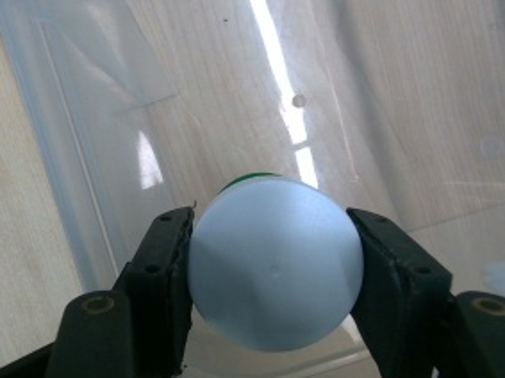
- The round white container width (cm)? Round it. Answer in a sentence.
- It's about 4 cm across.
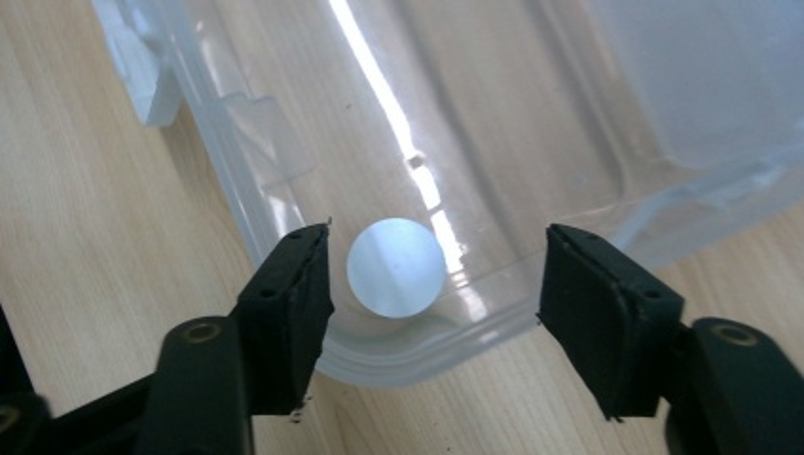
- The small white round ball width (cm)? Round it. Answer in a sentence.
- It's about 4 cm across.
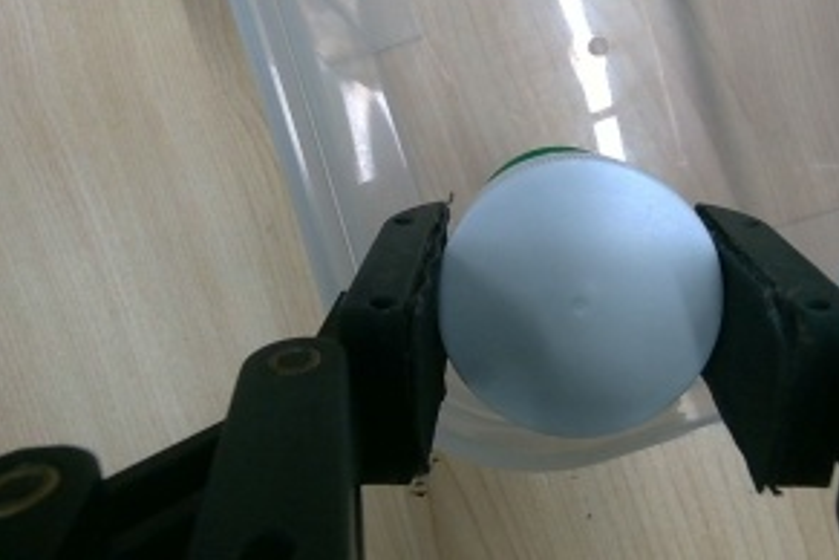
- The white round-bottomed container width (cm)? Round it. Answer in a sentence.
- It's about 4 cm across.
